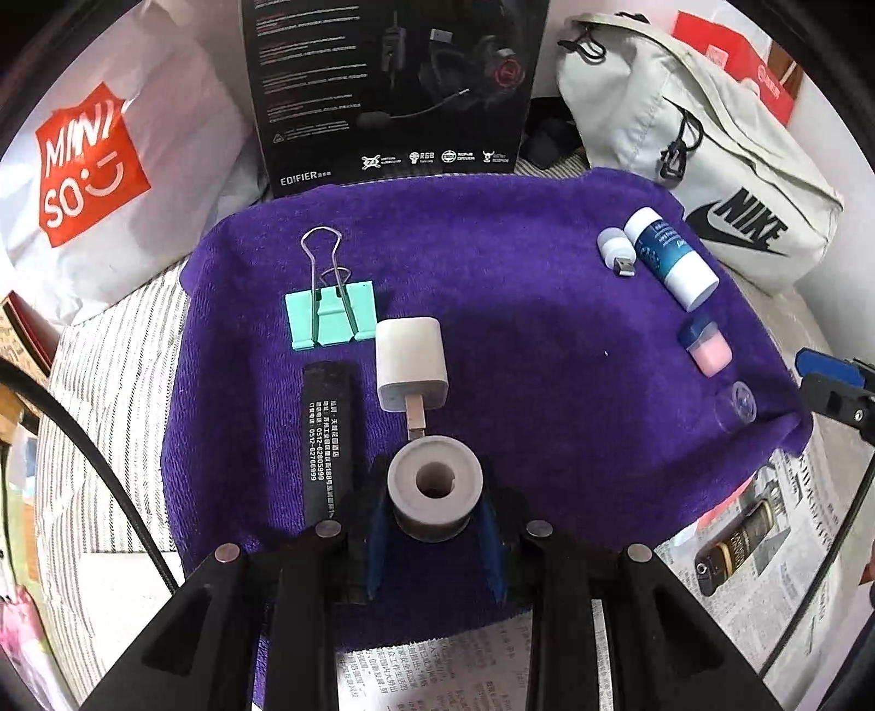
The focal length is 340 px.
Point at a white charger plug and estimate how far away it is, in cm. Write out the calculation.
Pixel: (412, 366)
Edge pixels: (377, 380), (447, 376)
Span in the image = √((447 − 377)² + (380 − 376)²) = 70 px
Real span ≈ 2.5 cm
Distance = focal length × real span / span in the image = 340 × 2.5 / 70 = 12.1 cm
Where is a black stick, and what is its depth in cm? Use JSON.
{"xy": [326, 438], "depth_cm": 12.0}
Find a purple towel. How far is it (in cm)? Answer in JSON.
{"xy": [492, 307], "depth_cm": 16.8}
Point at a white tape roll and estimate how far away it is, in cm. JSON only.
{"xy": [433, 484], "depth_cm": 10.7}
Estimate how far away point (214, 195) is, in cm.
17.3
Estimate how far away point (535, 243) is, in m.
0.195
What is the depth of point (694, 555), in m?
0.113
